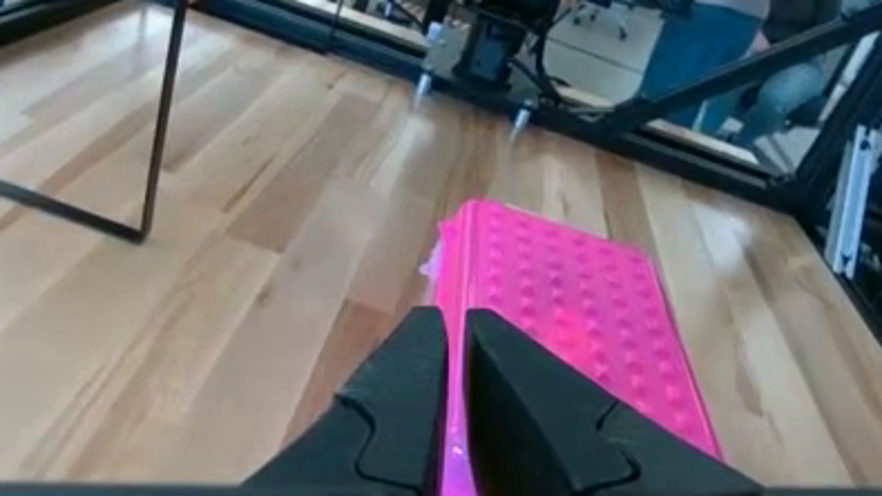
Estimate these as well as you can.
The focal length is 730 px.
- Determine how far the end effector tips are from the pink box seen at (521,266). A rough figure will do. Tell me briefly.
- Something like 27 cm.
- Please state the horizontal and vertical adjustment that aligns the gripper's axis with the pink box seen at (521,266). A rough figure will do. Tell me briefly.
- It's 5 cm right and 10 cm down.
